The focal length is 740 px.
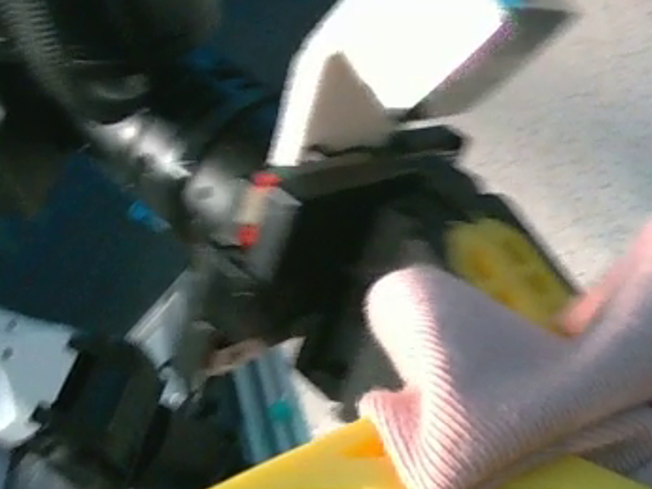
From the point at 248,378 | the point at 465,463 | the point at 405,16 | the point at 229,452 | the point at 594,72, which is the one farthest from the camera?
the point at 248,378

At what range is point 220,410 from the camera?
0.594 m

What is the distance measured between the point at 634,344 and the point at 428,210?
0.110 m

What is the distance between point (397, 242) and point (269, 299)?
0.034m

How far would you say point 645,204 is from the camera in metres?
0.403

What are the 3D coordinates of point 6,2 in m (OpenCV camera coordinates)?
(-0.082, -0.063, 0.196)

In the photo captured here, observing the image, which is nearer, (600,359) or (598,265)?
(600,359)

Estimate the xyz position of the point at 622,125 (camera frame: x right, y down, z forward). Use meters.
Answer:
(0.190, -0.076, 0.451)

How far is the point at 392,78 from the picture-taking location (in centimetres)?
17.2

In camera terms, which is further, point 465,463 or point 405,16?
point 405,16

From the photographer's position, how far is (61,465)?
1.594 feet

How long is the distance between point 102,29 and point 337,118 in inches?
2.65

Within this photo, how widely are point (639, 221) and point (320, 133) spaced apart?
10.81 inches

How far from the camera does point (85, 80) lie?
0.213 m

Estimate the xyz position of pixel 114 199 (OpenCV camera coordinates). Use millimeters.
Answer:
(-215, -49, 791)

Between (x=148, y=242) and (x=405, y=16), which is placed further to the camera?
(x=148, y=242)

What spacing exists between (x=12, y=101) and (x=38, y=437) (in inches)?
11.54

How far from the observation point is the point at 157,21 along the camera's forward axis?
204 millimetres

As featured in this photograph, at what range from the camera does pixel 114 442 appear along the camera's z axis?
490 millimetres

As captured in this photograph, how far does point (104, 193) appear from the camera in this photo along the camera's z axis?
0.786m

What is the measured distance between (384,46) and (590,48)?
0.405m

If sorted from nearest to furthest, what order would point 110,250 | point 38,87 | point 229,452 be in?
1. point 38,87
2. point 229,452
3. point 110,250

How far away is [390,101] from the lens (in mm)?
175
